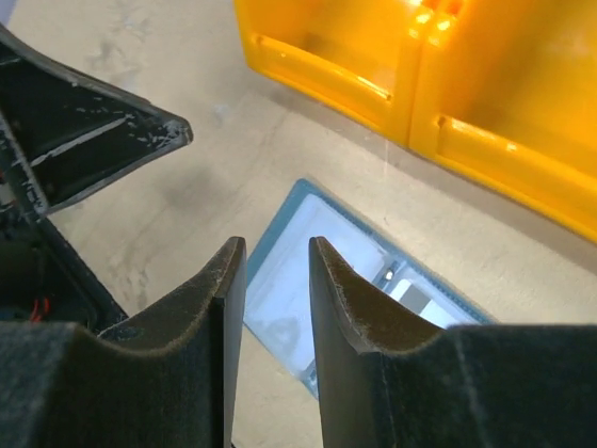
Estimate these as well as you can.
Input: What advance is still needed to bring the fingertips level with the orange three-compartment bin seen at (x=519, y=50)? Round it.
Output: 5 in.
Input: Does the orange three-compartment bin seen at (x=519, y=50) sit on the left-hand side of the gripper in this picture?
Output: Nope.
